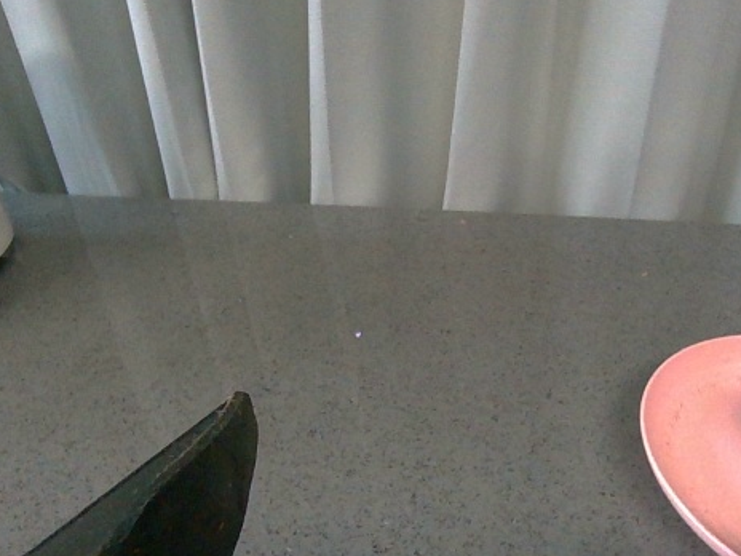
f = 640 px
the plate located at [706, 403] left or right of hand - right
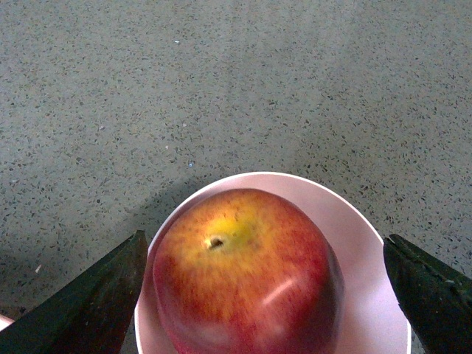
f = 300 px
the bowl located at [348, 237] left or right of hand - right
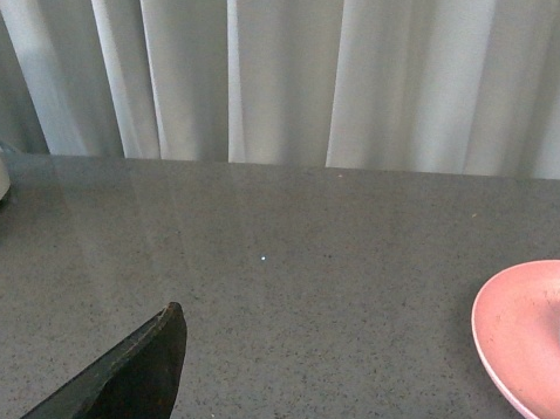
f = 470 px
the plate located at [520, 304] left or right of hand - right
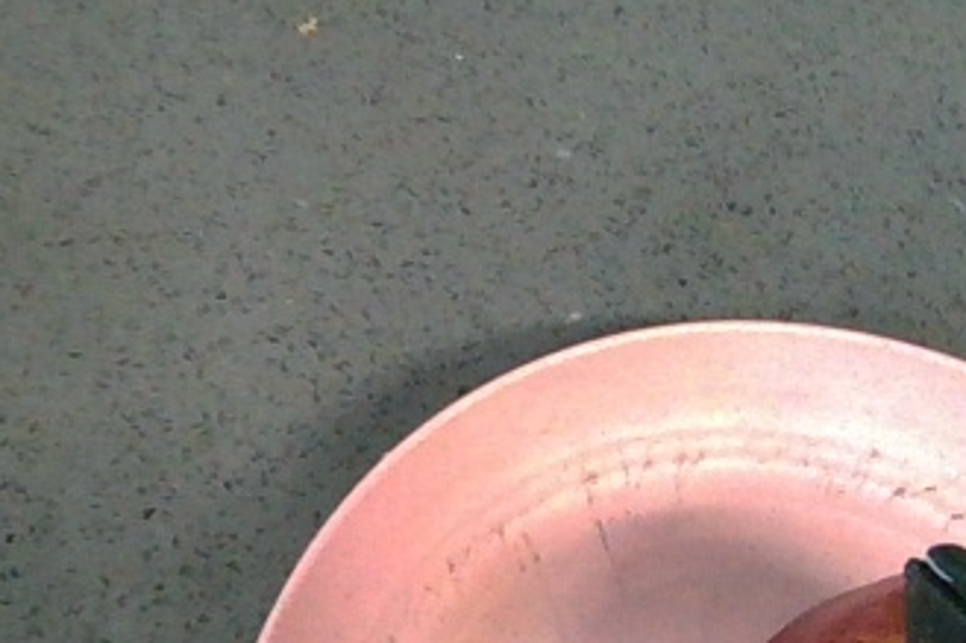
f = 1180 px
the plate located at [509, 638] left or right of hand - right
